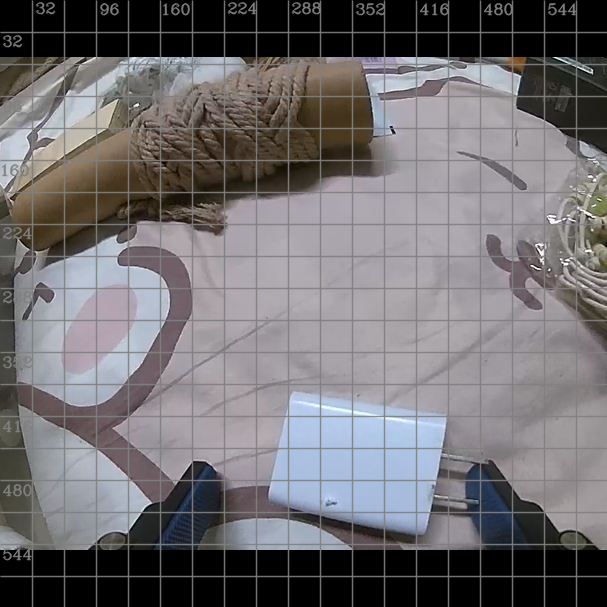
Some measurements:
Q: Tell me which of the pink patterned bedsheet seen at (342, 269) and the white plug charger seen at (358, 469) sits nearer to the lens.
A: The white plug charger
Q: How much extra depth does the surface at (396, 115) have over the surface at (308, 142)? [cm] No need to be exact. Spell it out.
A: Four centimetres
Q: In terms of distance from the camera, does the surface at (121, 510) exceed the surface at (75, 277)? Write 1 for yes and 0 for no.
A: 0
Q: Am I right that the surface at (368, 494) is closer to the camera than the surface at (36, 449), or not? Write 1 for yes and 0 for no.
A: 1
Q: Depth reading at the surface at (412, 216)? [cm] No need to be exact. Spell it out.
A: Sixteen centimetres
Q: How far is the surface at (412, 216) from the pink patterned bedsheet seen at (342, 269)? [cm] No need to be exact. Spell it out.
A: Four centimetres
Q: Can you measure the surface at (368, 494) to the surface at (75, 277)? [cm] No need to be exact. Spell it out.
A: Eighteen centimetres
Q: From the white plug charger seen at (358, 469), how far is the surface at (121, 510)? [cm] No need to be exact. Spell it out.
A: Ten centimetres
